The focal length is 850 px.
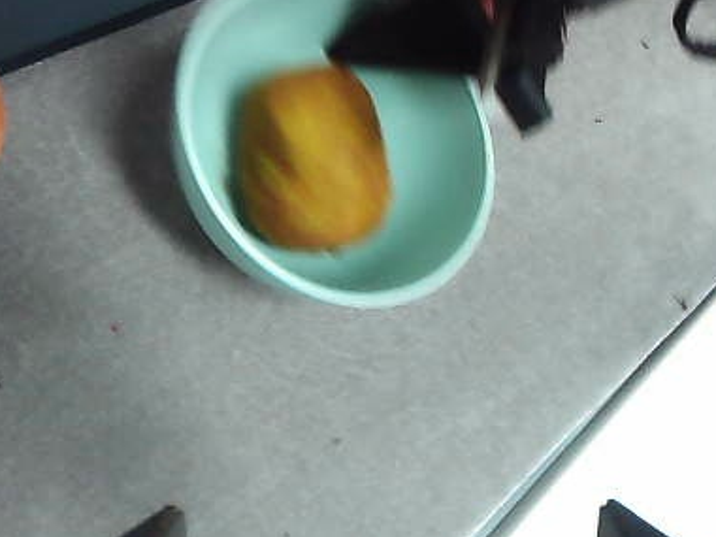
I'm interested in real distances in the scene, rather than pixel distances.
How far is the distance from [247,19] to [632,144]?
0.233 m

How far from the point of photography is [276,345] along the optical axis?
1.098 feet

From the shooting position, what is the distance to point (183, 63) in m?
0.297

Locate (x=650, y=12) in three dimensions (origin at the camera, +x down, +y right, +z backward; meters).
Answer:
(-0.151, 0.173, -0.511)

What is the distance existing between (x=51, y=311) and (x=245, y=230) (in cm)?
7.6

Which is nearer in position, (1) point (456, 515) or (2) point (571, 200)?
(1) point (456, 515)

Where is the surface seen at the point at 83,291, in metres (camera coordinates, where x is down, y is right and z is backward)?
(0.008, -0.098, -0.313)

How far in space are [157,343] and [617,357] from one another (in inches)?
8.45

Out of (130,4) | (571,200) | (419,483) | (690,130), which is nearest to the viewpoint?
(419,483)

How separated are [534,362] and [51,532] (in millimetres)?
210

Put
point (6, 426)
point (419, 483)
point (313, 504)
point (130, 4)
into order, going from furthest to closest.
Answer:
1. point (130, 4)
2. point (419, 483)
3. point (313, 504)
4. point (6, 426)

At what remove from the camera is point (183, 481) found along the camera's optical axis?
30.1 cm

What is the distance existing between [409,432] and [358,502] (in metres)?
0.037

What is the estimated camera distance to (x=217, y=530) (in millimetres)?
299

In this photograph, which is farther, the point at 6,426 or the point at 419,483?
the point at 419,483

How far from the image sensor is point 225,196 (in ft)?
1.102

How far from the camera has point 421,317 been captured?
0.367 m

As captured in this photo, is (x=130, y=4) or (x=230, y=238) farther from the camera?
(x=130, y=4)

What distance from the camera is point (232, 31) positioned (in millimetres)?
324

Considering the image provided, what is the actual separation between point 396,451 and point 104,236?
139 mm

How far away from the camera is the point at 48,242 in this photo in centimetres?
31.5

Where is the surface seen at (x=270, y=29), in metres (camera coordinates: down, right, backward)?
(-0.091, -0.033, -0.336)

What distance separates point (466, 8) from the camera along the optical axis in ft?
1.095
